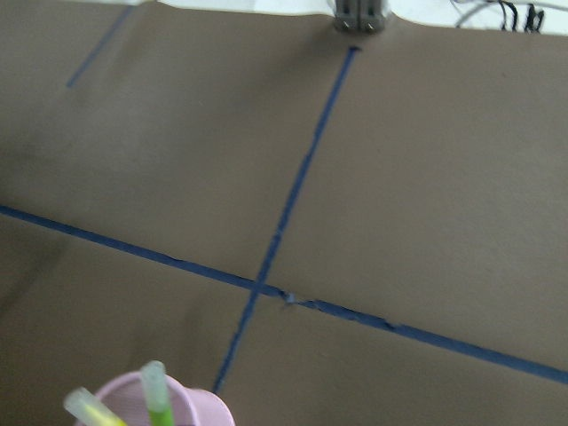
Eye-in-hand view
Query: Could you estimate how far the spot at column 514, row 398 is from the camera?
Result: approx. 32.2 cm
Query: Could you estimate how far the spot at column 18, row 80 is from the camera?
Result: approx. 64.1 cm
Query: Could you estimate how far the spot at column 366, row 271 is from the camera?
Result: approx. 39.2 cm
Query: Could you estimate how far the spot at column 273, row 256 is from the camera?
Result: approx. 41.7 cm
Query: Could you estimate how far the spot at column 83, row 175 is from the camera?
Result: approx. 51.8 cm
